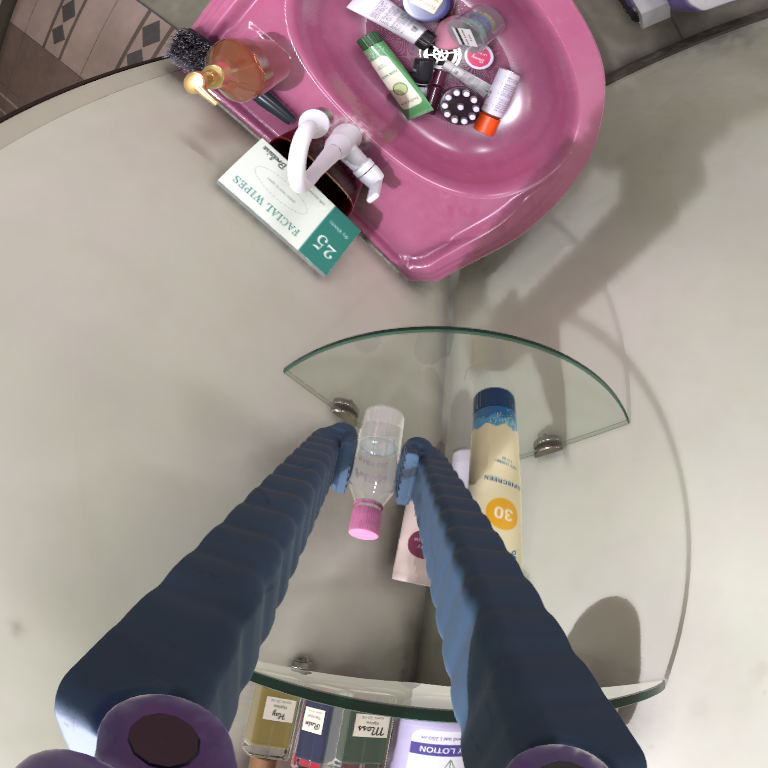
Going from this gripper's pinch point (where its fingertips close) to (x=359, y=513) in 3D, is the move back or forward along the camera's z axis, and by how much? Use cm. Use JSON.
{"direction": "back", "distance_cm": 2.9}

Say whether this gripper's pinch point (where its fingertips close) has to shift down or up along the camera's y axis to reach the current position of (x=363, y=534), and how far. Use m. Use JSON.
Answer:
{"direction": "down", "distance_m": 0.047}

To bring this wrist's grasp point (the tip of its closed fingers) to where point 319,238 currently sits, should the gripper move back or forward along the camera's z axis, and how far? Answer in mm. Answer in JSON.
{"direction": "forward", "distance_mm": 110}

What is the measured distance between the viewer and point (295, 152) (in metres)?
0.264

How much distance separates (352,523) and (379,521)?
0.019 meters

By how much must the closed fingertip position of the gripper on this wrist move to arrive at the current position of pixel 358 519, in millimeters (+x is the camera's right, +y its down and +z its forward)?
(-12, 35, -32)

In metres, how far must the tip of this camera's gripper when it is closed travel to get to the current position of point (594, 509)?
0.194

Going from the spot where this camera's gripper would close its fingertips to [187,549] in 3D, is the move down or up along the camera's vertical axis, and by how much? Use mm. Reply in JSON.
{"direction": "down", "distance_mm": 46}

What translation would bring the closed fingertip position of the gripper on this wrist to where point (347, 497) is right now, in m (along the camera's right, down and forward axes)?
(-0.026, 0.040, 0.042)

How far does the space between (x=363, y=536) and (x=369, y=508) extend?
0.022 meters

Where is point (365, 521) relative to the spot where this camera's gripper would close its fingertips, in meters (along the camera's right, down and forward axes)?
(-0.007, 0.036, -0.034)

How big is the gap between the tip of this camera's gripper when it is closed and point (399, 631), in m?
0.174

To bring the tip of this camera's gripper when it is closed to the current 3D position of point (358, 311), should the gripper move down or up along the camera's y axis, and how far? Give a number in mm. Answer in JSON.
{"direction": "up", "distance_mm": 143}

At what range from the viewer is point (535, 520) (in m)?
0.335

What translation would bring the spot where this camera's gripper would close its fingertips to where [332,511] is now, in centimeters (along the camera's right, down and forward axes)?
(-3.8, 4.8, 2.4)

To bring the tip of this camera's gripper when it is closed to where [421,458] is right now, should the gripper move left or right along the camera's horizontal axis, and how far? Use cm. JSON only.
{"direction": "right", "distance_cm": 3.2}

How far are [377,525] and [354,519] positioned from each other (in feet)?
0.055

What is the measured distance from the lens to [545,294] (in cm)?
50.1

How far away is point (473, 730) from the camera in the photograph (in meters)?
0.062

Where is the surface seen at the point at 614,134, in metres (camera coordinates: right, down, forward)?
(0.467, -0.505, 0.598)
